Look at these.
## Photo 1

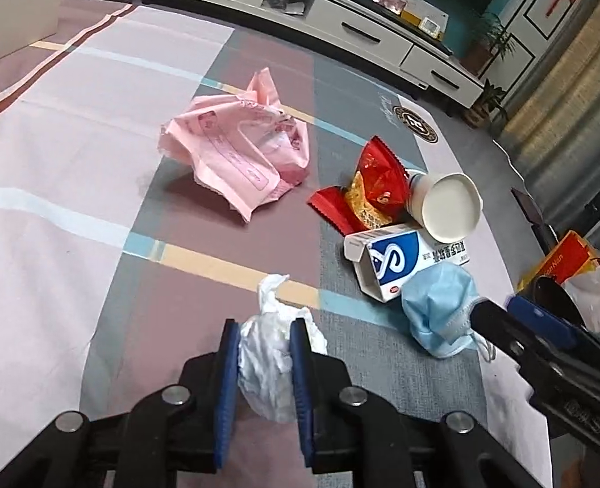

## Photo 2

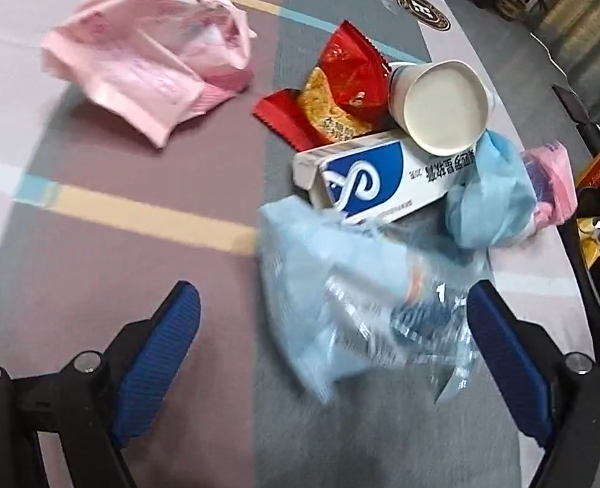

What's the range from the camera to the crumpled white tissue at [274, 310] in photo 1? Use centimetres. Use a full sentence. The picture puts the crumpled white tissue at [274, 310] in photo 1 at a depth of 13 cm.
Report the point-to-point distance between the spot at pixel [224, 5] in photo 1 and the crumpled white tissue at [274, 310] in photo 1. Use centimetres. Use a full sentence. The distance separating the spot at pixel [224, 5] in photo 1 and the crumpled white tissue at [274, 310] in photo 1 is roughly 182 cm.
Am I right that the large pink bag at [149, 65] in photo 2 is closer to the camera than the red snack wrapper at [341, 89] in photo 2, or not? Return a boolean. True
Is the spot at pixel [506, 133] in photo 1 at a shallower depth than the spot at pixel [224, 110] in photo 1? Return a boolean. False
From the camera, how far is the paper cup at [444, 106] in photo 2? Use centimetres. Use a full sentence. Along the camera's viewing axis, the paper cup at [444, 106] in photo 2 is 19 cm out.
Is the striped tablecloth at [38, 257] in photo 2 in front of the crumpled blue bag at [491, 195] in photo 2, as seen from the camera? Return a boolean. True
